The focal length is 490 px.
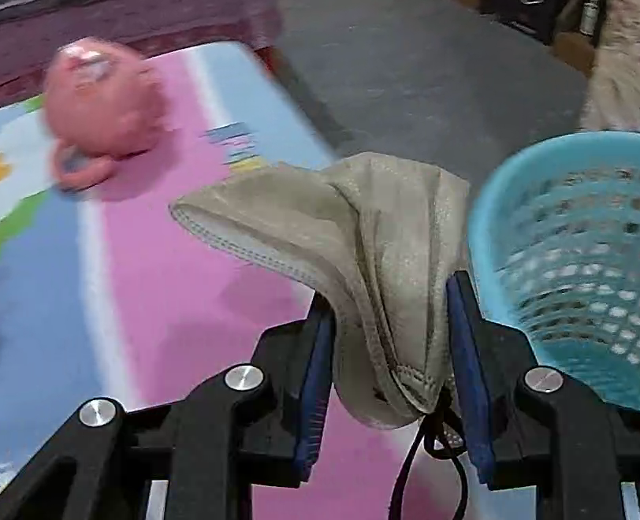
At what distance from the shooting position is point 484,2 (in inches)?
67.59

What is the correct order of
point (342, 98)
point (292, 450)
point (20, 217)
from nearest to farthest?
point (292, 450) < point (20, 217) < point (342, 98)

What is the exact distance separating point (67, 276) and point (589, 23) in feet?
5.62

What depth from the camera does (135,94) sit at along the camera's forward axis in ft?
0.94

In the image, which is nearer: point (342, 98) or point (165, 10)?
point (165, 10)

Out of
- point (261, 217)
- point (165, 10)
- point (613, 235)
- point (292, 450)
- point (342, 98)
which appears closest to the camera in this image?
point (292, 450)

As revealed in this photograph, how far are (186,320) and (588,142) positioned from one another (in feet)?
0.90

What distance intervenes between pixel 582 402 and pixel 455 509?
11.8 centimetres

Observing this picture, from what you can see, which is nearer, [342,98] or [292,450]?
[292,450]

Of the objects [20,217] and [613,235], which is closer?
[20,217]

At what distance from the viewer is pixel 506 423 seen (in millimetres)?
74

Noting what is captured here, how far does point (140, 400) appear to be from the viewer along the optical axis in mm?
204

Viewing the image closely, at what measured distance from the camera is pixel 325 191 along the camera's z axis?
12.8 centimetres

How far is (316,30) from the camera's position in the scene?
165.6 cm

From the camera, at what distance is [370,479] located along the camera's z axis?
176 millimetres

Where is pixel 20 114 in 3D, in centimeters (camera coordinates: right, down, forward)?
(-27.5, -11.4, 36.6)

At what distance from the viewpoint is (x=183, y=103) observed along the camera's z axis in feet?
1.17

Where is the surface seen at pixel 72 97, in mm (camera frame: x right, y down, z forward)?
(-164, -96, 275)

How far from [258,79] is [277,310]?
235 millimetres

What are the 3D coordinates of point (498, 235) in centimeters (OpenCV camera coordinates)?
(9.9, -1.2, 26.0)

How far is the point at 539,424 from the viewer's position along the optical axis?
7.2cm

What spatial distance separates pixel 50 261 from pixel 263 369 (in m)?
0.23

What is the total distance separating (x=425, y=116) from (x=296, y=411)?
1258 millimetres
